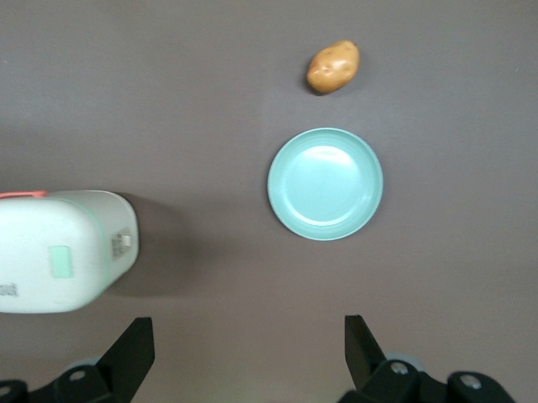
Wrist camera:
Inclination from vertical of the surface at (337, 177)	87 degrees
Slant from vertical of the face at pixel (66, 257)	84 degrees
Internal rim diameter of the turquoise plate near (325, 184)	19cm
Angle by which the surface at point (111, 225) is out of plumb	4 degrees
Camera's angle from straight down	8 degrees
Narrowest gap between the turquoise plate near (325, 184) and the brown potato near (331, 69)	6cm
